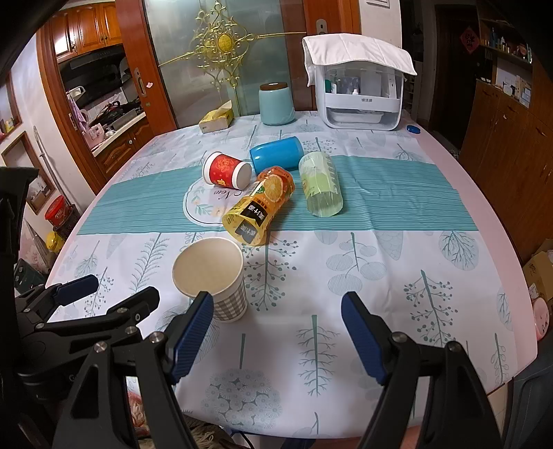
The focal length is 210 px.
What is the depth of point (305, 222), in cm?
33.3
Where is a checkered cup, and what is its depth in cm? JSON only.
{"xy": [210, 265], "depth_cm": 21.5}
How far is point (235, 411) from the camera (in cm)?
16.9
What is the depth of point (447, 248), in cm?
26.3
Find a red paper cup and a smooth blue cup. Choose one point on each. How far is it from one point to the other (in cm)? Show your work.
Red paper cup: pixel (223, 170), depth ≈ 37.0 cm
Smooth blue cup: pixel (285, 153), depth ≈ 39.3 cm
Difference in the image plane ≈ 12.2 cm
Depth difference = 39.3 − 37.0 = 2.3 cm
Distance = √(difference in the image plane² + depth difference²) = √(12.2² + 2.3²) = 12.4 cm
